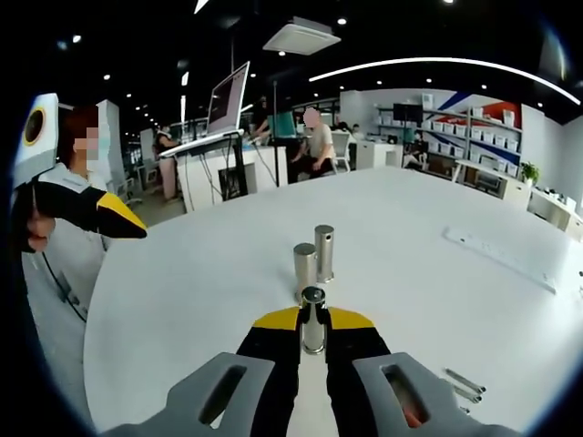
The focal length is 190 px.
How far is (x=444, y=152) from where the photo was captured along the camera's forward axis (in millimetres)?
3679

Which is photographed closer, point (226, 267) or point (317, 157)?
point (226, 267)

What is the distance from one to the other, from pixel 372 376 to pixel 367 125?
20.998 feet

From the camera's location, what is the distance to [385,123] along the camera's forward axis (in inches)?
188.62

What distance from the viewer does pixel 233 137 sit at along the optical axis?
0.49m

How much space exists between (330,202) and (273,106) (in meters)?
1.65

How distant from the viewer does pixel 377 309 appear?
0.560 ft

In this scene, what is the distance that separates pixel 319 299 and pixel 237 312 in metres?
0.11

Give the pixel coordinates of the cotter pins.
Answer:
(467, 381)

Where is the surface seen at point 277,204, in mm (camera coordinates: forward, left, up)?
(439, 60, 42)

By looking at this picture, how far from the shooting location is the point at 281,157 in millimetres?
2106

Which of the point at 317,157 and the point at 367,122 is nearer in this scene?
the point at 317,157

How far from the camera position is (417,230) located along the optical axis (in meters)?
0.31

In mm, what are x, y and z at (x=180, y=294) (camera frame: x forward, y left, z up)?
(187, 148, -86)

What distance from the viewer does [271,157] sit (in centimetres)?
201.5

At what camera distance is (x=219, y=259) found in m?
0.25

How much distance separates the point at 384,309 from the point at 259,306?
0.13 meters

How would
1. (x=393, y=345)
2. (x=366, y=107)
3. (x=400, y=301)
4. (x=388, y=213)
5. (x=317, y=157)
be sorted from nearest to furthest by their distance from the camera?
(x=393, y=345) → (x=400, y=301) → (x=388, y=213) → (x=317, y=157) → (x=366, y=107)
